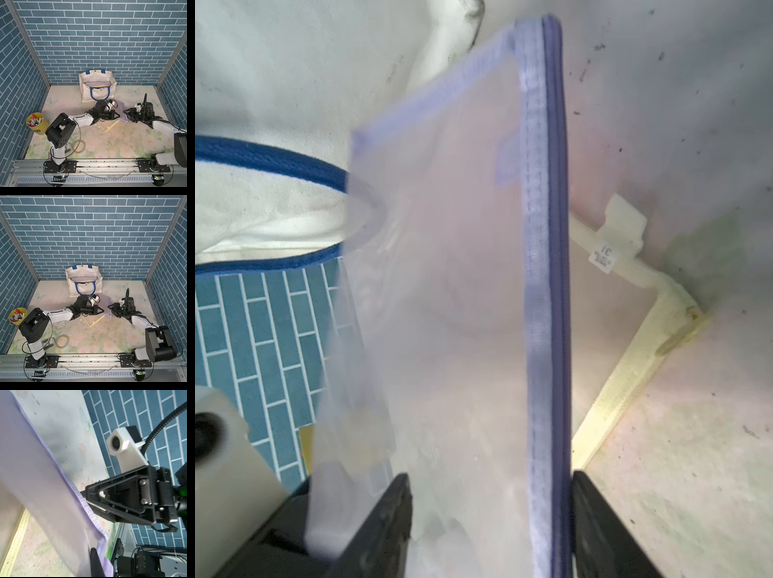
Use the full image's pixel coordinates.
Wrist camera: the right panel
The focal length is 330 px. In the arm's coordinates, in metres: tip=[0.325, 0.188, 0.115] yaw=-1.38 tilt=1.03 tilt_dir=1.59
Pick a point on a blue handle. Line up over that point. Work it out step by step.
Blue handle: at (215, 154)
Where the gripper would land: (678, 382)
Gap right in the picture ≈ -0.173 m
Gap up in the picture ≈ 0.091 m
Picture right, in the arm's axes = (cos(yaw), sin(yaw)) = (cos(-1.38), sin(-1.38)) = (0.190, -0.982)
Picture up, in the arm's axes = (-sin(yaw), cos(yaw)) = (0.982, 0.190)
Move = gap right · picture right + gap up · picture up = -0.173 · (0.190, -0.982) + 0.091 · (0.982, 0.190) = (0.056, 0.187) m
Goal = tip + move = (0.325, 0.188) + (0.056, 0.187) = (0.381, 0.375) m
Distance to move = √(0.056² + 0.187²) = 0.195 m
Already lined up (within 0.02 m)? 0.195 ≥ 0.02, so no
